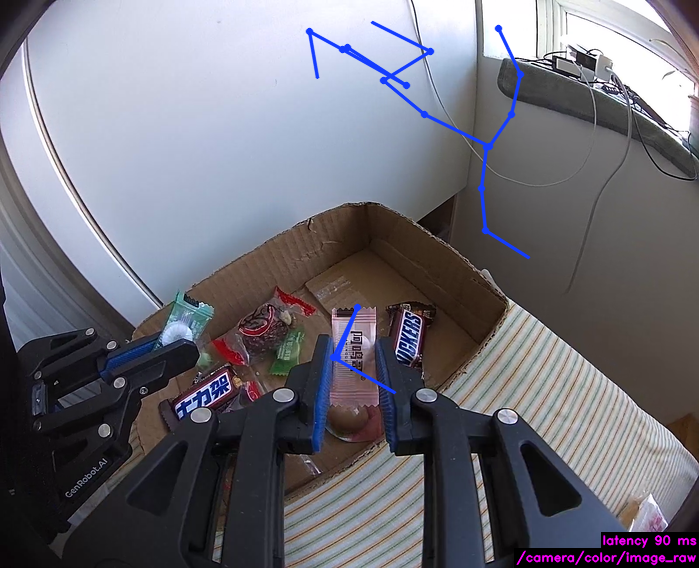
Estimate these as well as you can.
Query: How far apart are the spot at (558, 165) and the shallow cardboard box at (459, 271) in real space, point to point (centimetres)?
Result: ~38.5 centimeters.
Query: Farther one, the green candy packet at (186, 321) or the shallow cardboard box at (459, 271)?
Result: The shallow cardboard box.
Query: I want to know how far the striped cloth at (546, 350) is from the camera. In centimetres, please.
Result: ~18.2 centimeters.
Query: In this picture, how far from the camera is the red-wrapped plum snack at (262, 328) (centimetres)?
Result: ~19.2 centimeters.
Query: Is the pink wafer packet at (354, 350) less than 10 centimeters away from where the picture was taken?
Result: Nope.
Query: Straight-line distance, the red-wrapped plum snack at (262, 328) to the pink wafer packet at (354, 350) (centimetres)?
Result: ~9.8 centimeters.
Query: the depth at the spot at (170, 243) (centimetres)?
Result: ~21.7 centimeters.
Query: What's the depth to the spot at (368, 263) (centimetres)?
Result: ~26.4 centimeters.
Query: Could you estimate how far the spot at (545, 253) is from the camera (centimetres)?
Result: ~46.1 centimeters.
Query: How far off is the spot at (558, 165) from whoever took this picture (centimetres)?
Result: ~34.5 centimeters.
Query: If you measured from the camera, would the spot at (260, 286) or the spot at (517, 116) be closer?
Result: The spot at (260, 286).
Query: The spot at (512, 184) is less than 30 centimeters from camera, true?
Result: Nope.
